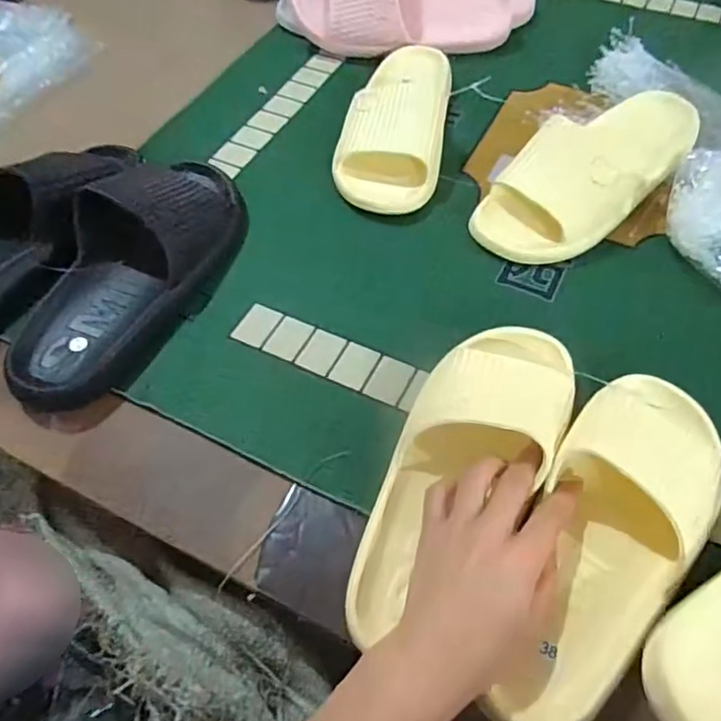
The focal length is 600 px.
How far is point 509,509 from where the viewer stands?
0.356m

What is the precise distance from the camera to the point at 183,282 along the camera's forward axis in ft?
1.690

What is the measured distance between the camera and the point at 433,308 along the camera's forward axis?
517 millimetres

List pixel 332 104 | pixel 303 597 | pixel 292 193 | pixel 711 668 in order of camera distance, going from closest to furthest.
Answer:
pixel 711 668 → pixel 303 597 → pixel 292 193 → pixel 332 104

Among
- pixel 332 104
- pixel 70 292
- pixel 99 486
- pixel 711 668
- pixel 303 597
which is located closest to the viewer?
pixel 711 668

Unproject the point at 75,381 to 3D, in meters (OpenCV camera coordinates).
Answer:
(-0.214, 0.015, 0.465)

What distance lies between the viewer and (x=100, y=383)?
0.474m

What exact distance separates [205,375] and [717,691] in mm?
388

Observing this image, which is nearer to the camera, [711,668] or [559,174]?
[711,668]

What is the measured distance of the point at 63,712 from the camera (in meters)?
0.561

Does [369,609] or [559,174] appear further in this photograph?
[559,174]

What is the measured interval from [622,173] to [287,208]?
305mm

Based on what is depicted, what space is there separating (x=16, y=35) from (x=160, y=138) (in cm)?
32.2

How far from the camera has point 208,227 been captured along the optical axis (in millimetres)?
546

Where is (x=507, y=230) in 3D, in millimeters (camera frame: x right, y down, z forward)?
(132, -117, 533)

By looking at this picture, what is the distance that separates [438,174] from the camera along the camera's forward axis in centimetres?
59.5

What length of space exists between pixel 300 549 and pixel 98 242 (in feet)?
1.036

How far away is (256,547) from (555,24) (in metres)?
0.712

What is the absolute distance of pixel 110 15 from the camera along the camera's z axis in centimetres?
148.6

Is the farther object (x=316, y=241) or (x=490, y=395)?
(x=316, y=241)

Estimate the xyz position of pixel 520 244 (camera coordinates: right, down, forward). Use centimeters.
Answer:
(14.2, -10.3, 52.6)

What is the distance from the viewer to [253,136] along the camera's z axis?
0.670 metres

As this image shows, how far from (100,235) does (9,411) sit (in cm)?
16.1
